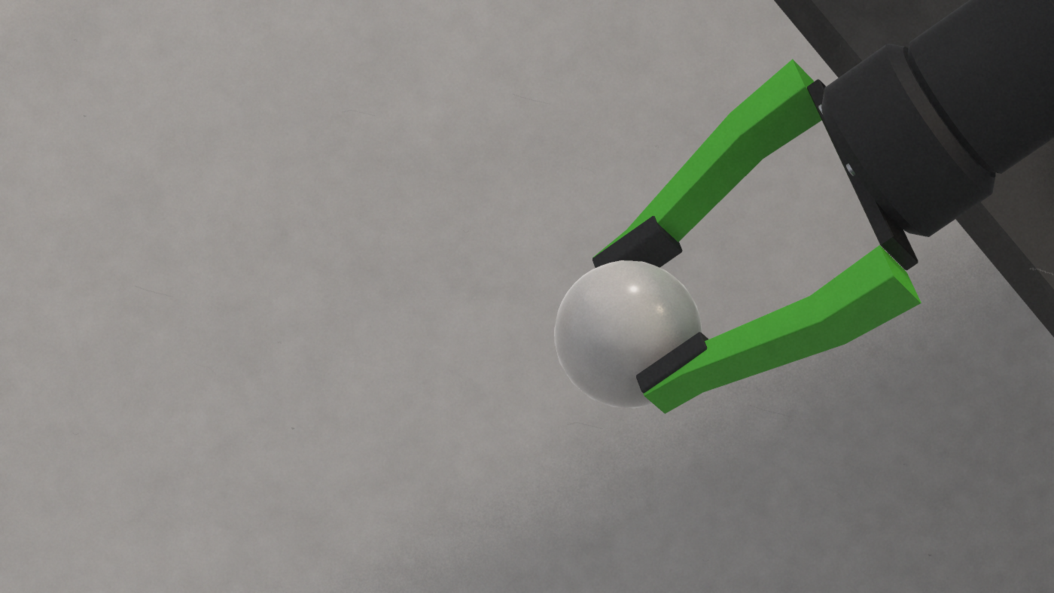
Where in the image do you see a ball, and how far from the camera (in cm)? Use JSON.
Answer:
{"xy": [621, 328], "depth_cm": 123.3}

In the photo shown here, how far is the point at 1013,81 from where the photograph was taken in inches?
46.61

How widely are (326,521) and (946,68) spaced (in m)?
0.989

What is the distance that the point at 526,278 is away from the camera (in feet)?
7.246

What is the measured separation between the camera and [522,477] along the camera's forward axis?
6.974 feet

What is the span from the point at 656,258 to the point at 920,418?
0.895 meters

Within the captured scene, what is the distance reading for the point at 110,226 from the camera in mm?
2239

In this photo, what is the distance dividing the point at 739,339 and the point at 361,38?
1.141 metres

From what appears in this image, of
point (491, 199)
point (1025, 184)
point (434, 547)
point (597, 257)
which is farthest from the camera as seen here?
point (491, 199)

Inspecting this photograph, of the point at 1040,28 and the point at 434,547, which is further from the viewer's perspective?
the point at 434,547

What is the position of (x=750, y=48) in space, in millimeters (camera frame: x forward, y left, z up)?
(2307, -157, 174)

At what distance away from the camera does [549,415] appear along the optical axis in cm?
215.0

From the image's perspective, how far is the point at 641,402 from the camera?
4.104 ft

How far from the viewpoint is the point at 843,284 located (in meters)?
1.195

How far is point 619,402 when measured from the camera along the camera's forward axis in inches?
49.22

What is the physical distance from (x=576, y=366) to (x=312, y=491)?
89.9 cm

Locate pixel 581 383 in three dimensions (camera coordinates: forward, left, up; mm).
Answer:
(1250, -21, -33)

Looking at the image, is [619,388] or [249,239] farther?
[249,239]
